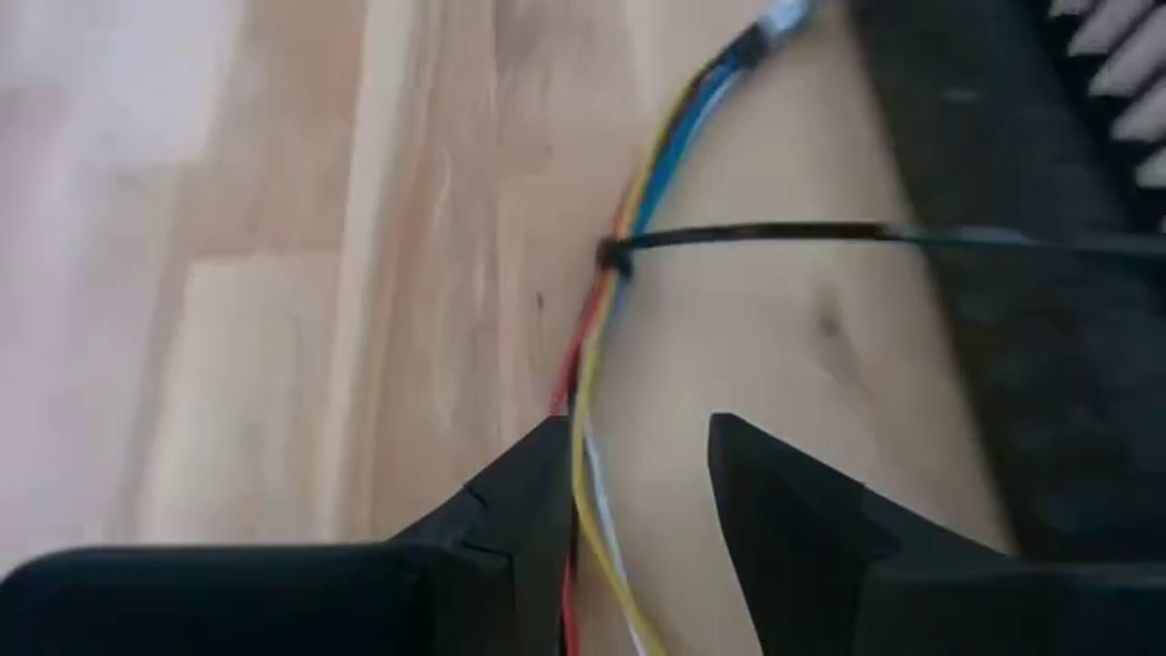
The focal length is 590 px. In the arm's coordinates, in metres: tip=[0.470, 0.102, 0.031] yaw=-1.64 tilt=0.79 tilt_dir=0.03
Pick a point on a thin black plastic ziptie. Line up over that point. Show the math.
Thin black plastic ziptie: pixel (1095, 245)
Where the gripper would land: (644, 467)
Gap right in the picture ≈ 0.108 m
Gap up in the picture ≈ 0.047 m
Picture right, in the arm's axes = (cos(yaw), sin(yaw)) = (cos(-1.64), sin(-1.64)) = (-0.069, -0.998)
Picture up, in the arm's axes = (-sin(yaw), cos(yaw)) = (0.998, -0.069)
Move = gap right × picture right + gap up × picture up = 0.108 × (-0.069, -0.998) + 0.047 × (0.998, -0.069) = (0.039, -0.111) m
Goal = tip + move = (0.470, 0.102) + (0.039, -0.111) = (0.509, -0.009) m
Distance to move = √(0.039² + (-0.111)²) = 0.118 m
Already lined up (within 0.02 m)? 0.118 ≥ 0.02, so no
